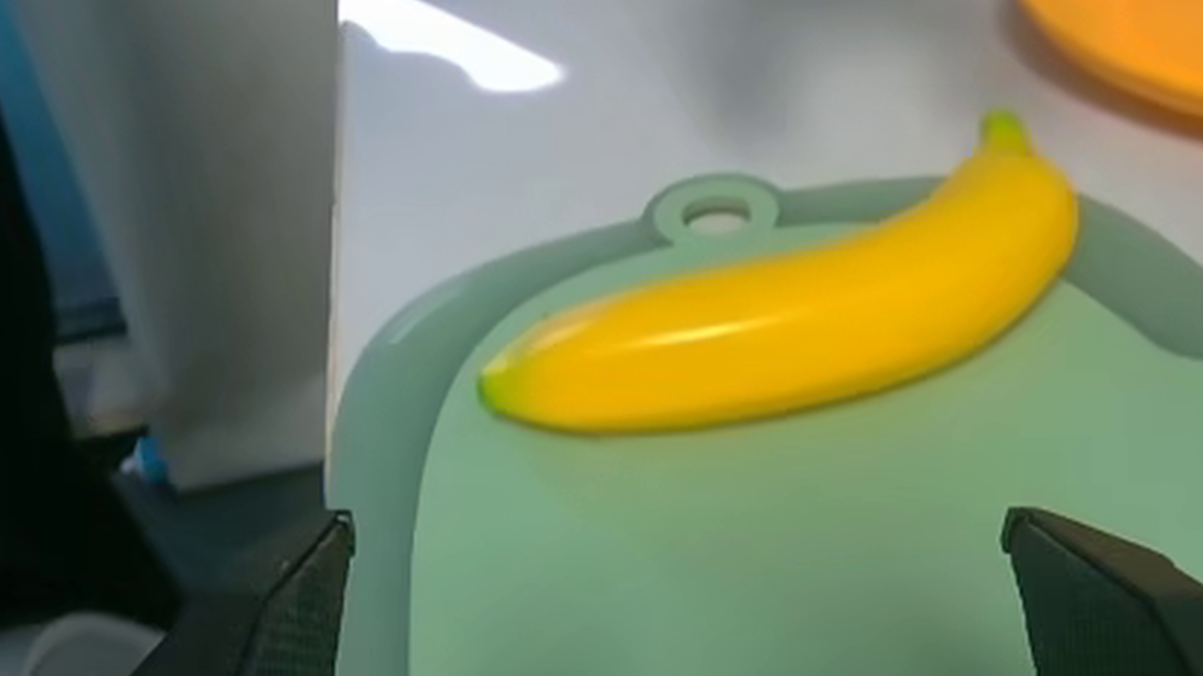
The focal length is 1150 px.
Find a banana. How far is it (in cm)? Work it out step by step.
Pixel: (837, 321)
Endpoints: (558, 430), (1073, 191)
Apparent size = √((1073 − 558)² + (430 − 191)²) = 568 px
Actual size ≈ 13.9 cm
Distance from the camera = focal length × actual size ÷ apparent size = 1150 × 13.9 ÷ 568 = 28.1 cm
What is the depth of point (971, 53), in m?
0.387
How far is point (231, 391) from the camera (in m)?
1.241
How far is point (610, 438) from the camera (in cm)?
27.5
